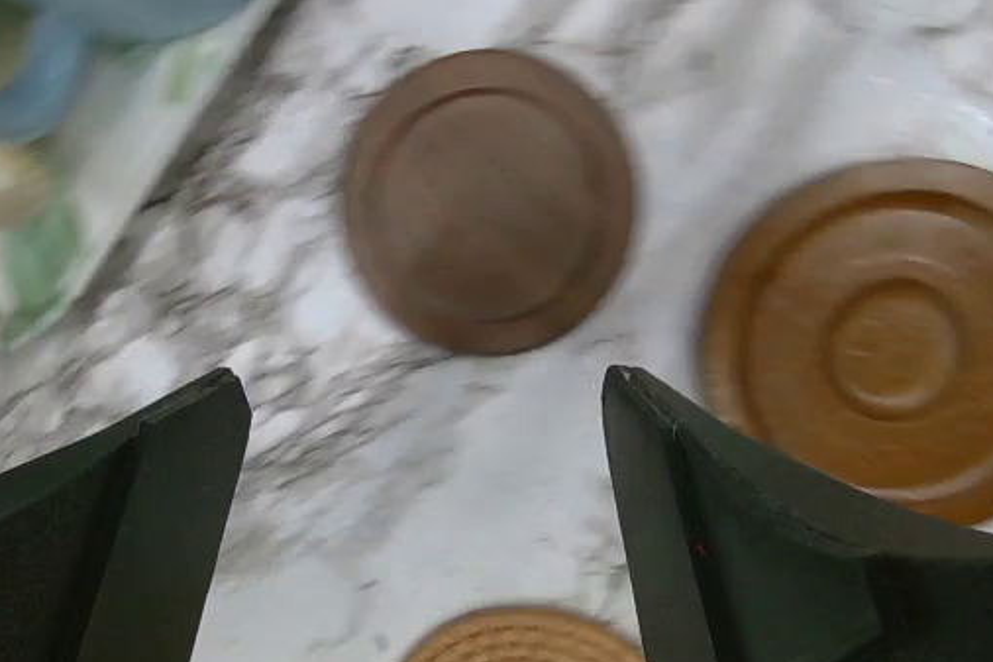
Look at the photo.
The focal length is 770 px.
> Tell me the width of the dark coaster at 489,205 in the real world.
8.4 cm.
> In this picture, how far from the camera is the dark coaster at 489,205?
22.7 cm.
